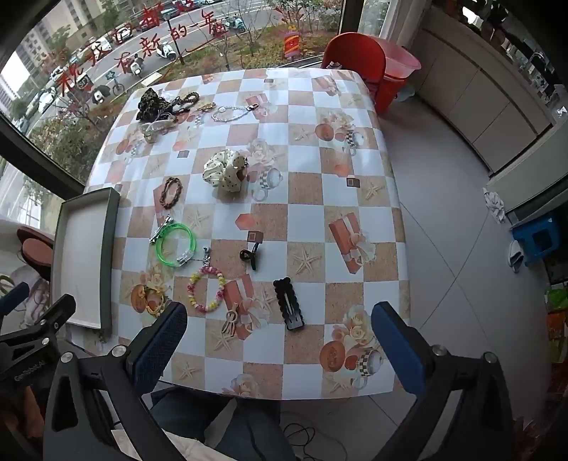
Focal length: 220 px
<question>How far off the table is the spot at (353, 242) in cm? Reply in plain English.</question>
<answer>Its height is 0.0 cm.</answer>
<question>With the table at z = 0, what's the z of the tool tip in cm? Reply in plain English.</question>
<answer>The tips are 21.1 cm up.</answer>
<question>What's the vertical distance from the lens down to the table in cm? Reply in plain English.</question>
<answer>The camera is at 34.6 cm.</answer>
